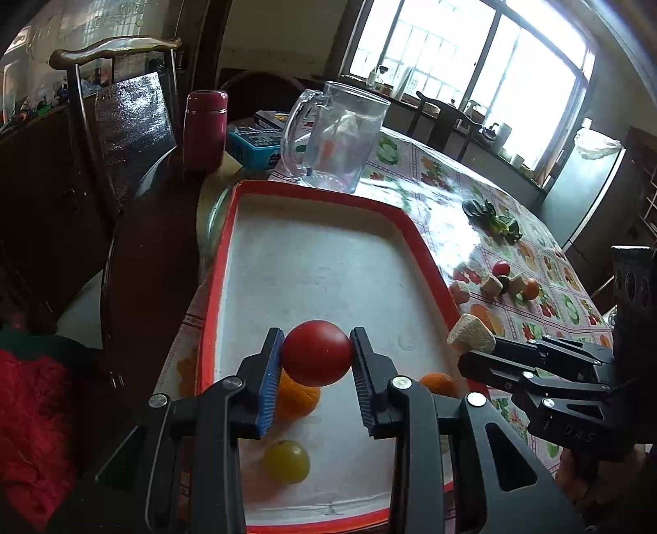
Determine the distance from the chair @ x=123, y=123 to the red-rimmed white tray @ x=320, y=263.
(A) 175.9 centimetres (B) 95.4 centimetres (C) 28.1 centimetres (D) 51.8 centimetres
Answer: D
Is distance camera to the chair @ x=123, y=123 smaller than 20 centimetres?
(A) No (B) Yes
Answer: A
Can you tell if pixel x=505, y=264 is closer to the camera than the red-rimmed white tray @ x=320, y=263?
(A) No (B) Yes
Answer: A
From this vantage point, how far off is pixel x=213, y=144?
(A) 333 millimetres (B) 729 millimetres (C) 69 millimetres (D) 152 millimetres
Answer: A
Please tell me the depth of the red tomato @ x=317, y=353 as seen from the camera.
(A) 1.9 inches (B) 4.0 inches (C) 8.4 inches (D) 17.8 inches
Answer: B
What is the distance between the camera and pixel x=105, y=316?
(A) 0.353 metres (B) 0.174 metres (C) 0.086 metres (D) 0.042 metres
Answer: B
